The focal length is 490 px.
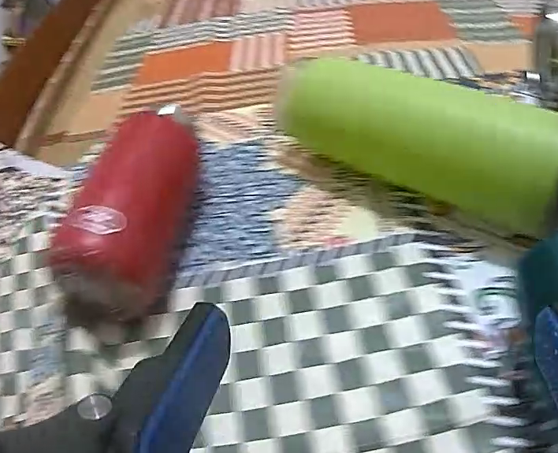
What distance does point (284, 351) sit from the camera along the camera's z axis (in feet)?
0.70

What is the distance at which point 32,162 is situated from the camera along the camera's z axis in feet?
1.94

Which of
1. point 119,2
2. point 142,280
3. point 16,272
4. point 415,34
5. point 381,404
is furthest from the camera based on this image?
point 119,2

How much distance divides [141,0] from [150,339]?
3.499 ft

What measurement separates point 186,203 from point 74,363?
106 millimetres

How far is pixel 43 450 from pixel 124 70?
0.85 m

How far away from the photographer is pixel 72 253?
20.4 cm

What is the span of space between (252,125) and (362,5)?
2.118ft

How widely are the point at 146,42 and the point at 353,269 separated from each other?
81.5 cm

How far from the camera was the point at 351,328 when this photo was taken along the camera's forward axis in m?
0.22

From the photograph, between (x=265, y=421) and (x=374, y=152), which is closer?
(x=265, y=421)

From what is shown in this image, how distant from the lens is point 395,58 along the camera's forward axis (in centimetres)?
70.5

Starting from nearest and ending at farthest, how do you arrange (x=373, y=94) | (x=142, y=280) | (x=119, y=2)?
(x=142, y=280)
(x=373, y=94)
(x=119, y=2)

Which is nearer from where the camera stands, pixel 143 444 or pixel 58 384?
pixel 143 444

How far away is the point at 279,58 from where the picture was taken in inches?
29.86

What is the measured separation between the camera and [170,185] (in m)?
0.25

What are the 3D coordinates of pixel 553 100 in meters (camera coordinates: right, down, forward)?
(0.172, -0.079, 0.263)

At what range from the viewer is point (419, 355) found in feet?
0.65

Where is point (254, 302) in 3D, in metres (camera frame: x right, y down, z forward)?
(-0.012, 0.037, 0.237)

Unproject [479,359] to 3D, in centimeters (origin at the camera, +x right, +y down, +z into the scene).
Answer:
(8.4, 5.9, 19.0)

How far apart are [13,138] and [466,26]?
798 millimetres

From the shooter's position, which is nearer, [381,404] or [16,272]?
[381,404]

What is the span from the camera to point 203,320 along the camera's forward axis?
109mm
